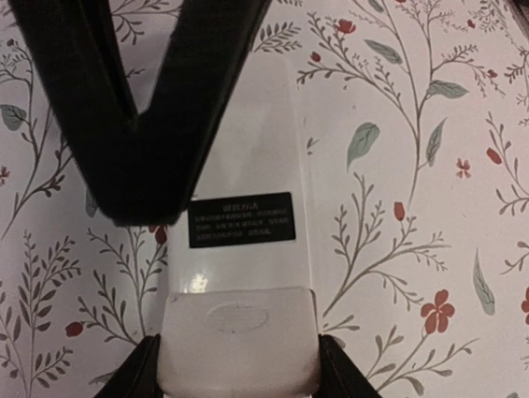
The length of the black label is what, in m? Return JSON.
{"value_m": 0.037}
Planning a pinch grasp on the black label: how wide is it, in m? Return JSON.
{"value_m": 0.017}
How far into the scene is the black label, counting from the camera, in m? Return JSON.
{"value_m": 0.110}
